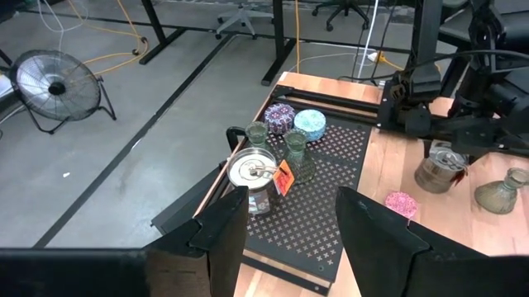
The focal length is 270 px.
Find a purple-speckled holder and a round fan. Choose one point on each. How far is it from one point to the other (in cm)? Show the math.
Purple-speckled holder: at (279, 114), depth ≈ 54.5 cm
Round fan: at (58, 87), depth ≈ 193.9 cm
Offset across the image ≈ 160.6 cm
Depth offset = 193.9 − 54.5 = 139.4 cm
Total distance = √(offset across the image² + depth offset²) = √(160.6² + 139.4²) = 212.7 cm
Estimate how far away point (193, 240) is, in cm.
6.2
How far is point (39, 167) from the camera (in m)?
1.89
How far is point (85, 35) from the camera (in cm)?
320.6
